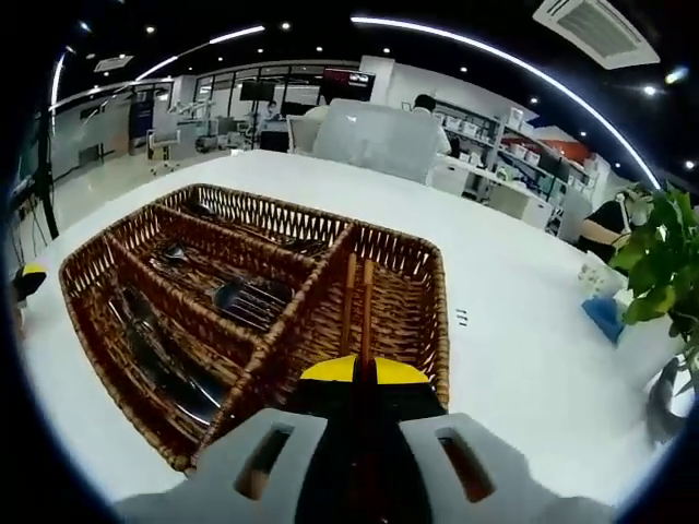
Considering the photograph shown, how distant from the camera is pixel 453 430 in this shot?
0.169 feet

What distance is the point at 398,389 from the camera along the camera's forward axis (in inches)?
3.30

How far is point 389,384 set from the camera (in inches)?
3.39

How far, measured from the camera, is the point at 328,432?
0.188 feet

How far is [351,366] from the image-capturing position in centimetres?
10.1

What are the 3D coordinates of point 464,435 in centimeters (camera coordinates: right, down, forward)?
(3.2, 5.5, 4.9)

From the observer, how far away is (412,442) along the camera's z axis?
0.048 metres

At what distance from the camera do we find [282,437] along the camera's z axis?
5.3 cm

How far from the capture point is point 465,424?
0.176ft

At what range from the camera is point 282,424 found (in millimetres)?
54
